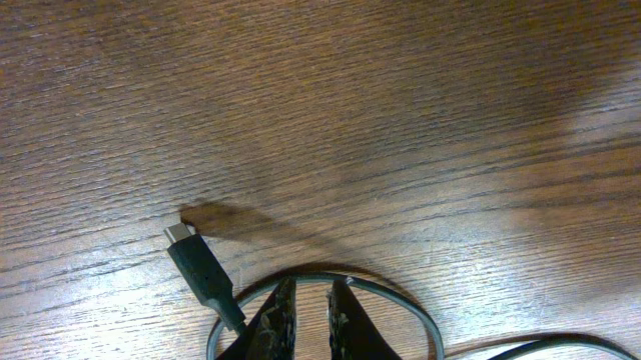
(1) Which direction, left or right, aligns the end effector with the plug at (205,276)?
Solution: Left, I think.
